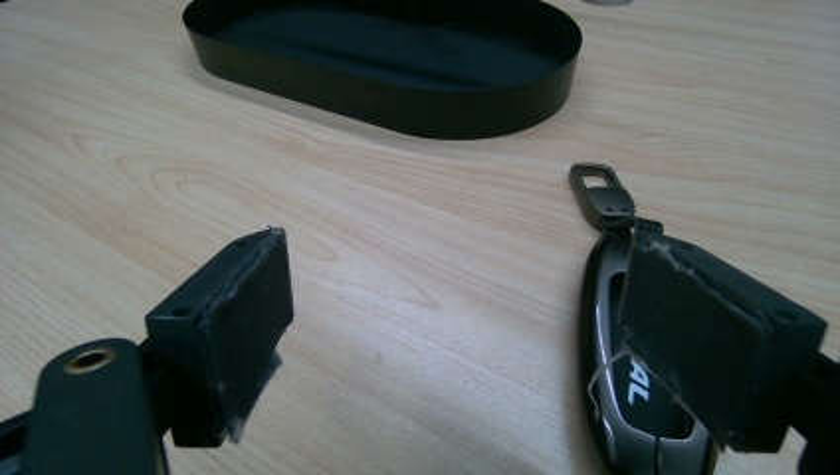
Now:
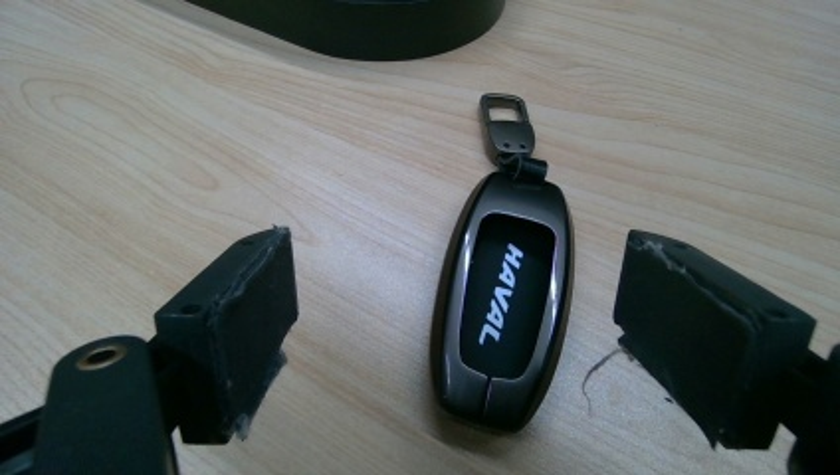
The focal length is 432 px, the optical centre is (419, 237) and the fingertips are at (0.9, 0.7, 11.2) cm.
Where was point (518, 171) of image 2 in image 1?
[633, 232]
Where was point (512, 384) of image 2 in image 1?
[680, 444]
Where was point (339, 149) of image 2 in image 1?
[444, 219]
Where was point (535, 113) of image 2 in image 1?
[624, 180]
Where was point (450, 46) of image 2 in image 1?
[529, 124]
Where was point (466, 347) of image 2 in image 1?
[624, 408]
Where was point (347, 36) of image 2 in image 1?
[438, 119]
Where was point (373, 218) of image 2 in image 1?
[490, 283]
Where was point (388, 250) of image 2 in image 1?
[511, 314]
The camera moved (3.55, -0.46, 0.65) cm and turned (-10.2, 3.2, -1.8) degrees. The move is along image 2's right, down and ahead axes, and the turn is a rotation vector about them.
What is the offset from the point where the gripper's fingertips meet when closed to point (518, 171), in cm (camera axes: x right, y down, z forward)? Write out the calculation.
Same point in image 1: (633, 232)
Lens distortion: small
Without the rotation = (633, 232) rotated by (10.2, -3.2, 1.8) degrees = (608, 162)
Parallax in x = 608 - 518 = 90 px
Pixels from centre = 608 - 419 = 189 px
Depth = (focal length × move right - pixels from centre × move ahead) / parallax = (432 × 3.55 - 189 × 0.65) / 90 = (1533.6 - 122.85) / 90 = 1410.75 / 90 = 15.7 cm
Right of the camera = (x - centre x) × depth / focal length = (518 - 419) × 15.7 / 432 = 3.6 cm
Down from the camera = (y - centre y) × depth / focal length = (171 - 237) × 15.7 / 432 = -2.4 cm
From the fingertips = (right, down, depth) - fingertips = (3.6, -2.4, 15.7) - (0.9, 0.7, 11.2) = (2.7, -3.1, 4.5) cm
Between the fingers? no
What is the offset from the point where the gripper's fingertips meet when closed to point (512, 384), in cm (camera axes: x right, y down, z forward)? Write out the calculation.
Same point in image 1: (680, 444)
Lens distortion: small
Without the rotation = (680, 444) rotated by (10.2, -3.2, 1.8) degrees = (628, 358)
Parallax in x = 628 - 512 = 116 px
Pixels from centre = 628 - 419 = 209 px
Depth = (focal length × move right - pixels from centre × move ahead) / parallax = (432 × 3.55 - 209 × 0.65) / 116 = (1533.6 - 135.85) / 116 = 1397.75 / 116 = 12.0 cm
Right of the camera = (x - centre x) × depth / focal length = (512 - 419) × 12.0 / 432 = 2.6 cm
Down from the camera = (y - centre y) × depth / focal length = (384 - 237) × 12.0 / 432 = 4.1 cm
From the fingertips = (right, down, depth) - fingertips = (2.6, 4.1, 12.0) - (0.9, 0.7, 11.2) = (1.7, 3.4, 0.8) cm
Between the fingers? no
